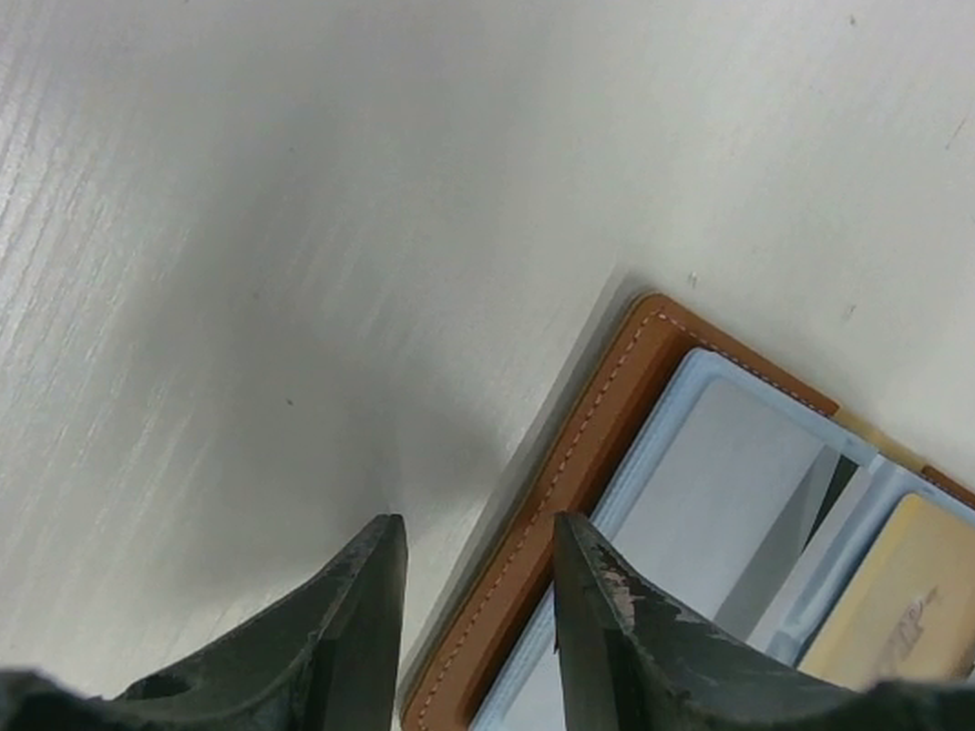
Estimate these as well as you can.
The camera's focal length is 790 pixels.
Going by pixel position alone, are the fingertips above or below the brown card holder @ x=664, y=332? Below.
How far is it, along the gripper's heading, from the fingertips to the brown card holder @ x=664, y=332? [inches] 1.2 in.
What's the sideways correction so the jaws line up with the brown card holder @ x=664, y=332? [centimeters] 3.7 cm right.
